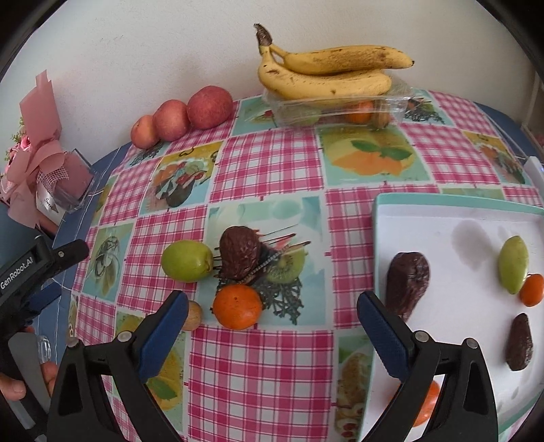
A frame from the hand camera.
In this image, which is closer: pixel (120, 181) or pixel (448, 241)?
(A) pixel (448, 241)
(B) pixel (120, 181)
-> A
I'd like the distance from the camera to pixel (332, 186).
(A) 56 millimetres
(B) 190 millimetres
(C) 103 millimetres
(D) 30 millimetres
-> B
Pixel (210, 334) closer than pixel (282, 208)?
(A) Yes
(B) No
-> A
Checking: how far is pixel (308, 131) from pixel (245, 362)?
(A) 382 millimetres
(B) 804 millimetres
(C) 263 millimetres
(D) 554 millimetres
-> C
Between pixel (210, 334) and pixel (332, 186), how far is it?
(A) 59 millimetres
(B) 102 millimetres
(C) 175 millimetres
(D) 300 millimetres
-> C
